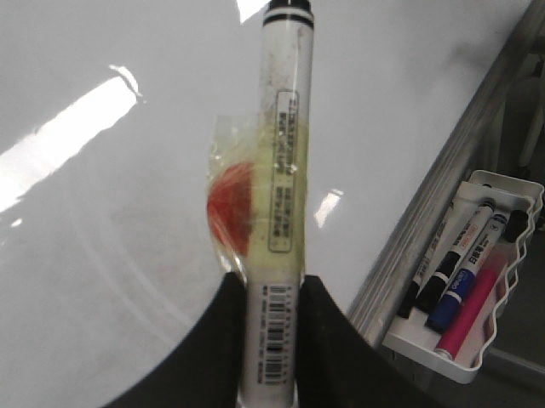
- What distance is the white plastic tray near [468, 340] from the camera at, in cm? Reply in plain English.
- Along the camera's viewing axis, the white plastic tray near [468, 340] is 34.2 centimetres out.
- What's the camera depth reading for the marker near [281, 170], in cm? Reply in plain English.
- The distance from the camera to the marker near [281, 170] is 10.1 centimetres.
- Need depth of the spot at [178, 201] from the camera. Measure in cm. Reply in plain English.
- Measured from the camera, the spot at [178, 201] is 18.5 centimetres away.
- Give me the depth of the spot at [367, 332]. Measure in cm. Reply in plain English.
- The depth of the spot at [367, 332] is 19.4 centimetres.
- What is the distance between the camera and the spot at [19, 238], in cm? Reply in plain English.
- In camera coordinates, the spot at [19, 238] has a depth of 15.9 centimetres.
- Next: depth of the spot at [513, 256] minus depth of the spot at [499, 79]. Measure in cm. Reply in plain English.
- The difference in camera distance, the spot at [513, 256] minus the spot at [499, 79], is 6.8 centimetres.
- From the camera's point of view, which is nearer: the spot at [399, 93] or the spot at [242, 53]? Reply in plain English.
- Of the spot at [399, 93] and the spot at [242, 53], the one in front from the camera's view is the spot at [242, 53].
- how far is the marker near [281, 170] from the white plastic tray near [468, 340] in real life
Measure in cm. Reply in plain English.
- Between the white plastic tray near [468, 340] and the marker near [281, 170], the distance is 31.4 centimetres.
